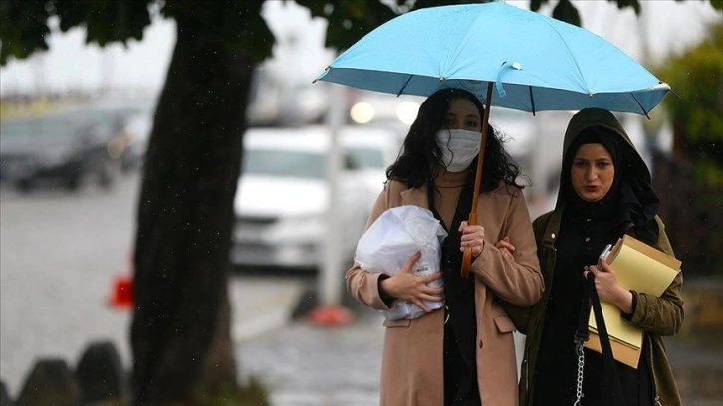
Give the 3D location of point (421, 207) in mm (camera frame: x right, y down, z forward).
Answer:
(192, 14, 7828)

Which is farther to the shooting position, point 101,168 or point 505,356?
point 101,168

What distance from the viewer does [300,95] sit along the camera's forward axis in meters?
59.9

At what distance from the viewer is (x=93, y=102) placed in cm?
6156

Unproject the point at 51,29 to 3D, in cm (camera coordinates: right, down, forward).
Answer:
(-160, -90, 1264)

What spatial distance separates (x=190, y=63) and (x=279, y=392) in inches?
182

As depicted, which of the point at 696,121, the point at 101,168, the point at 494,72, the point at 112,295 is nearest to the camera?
the point at 494,72

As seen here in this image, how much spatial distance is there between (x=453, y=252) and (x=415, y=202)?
0.27 m

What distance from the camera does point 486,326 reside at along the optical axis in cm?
764

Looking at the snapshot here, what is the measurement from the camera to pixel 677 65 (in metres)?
21.4

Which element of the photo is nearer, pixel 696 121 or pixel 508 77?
pixel 508 77

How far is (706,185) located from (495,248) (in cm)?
1231

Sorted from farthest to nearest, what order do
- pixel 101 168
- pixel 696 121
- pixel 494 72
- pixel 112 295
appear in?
1. pixel 101 168
2. pixel 112 295
3. pixel 696 121
4. pixel 494 72

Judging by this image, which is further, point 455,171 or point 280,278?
point 280,278

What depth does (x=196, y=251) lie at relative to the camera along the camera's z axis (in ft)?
47.0

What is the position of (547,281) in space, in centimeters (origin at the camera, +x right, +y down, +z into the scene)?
(59, 25, 775)

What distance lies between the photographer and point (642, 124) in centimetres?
2572

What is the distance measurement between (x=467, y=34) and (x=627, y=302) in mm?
971

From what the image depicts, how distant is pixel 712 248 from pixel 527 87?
10.7 m

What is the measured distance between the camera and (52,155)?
157ft

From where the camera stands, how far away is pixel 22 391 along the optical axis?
15.1 m

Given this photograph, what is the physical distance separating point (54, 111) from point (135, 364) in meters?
39.8

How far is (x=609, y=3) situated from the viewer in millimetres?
11305
